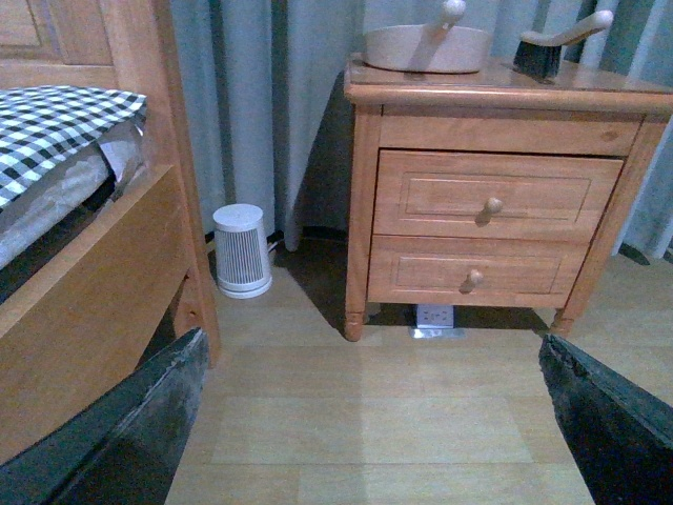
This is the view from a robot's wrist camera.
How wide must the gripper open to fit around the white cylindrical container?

116 millimeters

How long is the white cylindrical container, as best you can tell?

218 millimeters

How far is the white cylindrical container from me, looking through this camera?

939 millimeters

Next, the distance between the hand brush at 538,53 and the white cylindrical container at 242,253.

687 millimeters

